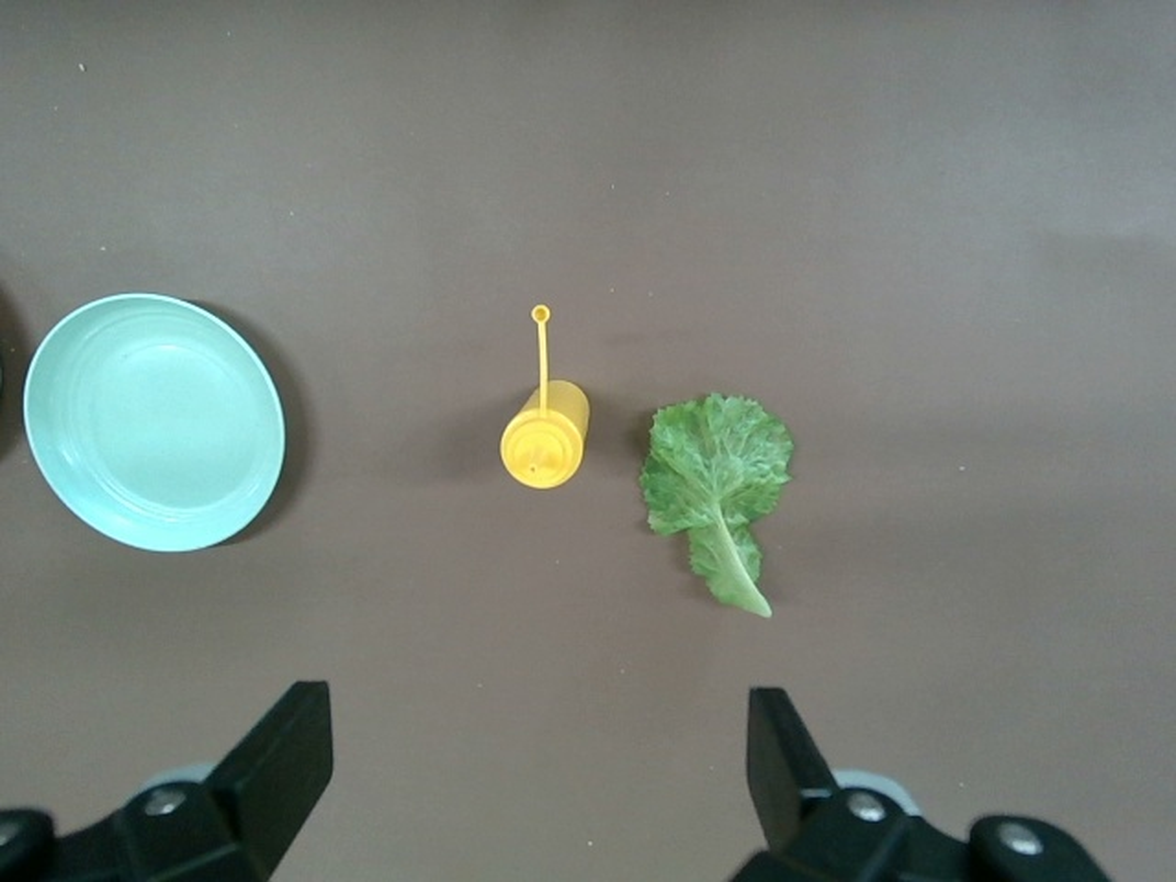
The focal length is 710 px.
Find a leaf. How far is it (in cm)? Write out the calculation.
Pixel: (721, 451)
Edges: (701, 574), (725, 397)
Apparent span = sqrt((725 - 701)**2 + (574 - 397)**2) = 179 px
Physical span ~ 13.7 cm
Depth = focal length * physical span / apparent span = 710 * 13.7 / 179 = 54.3 cm
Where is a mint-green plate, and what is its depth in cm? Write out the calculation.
Pixel: (153, 408)
Edges: (26, 422), (282, 422)
Apparent span = 282 - 26 = 256 px
Physical span ~ 19.6 cm
Depth = focal length * physical span / apparent span = 710 * 19.6 / 256 = 54.4 cm
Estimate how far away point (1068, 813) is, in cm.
60.5
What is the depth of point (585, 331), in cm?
53.6
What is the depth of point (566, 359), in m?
0.54
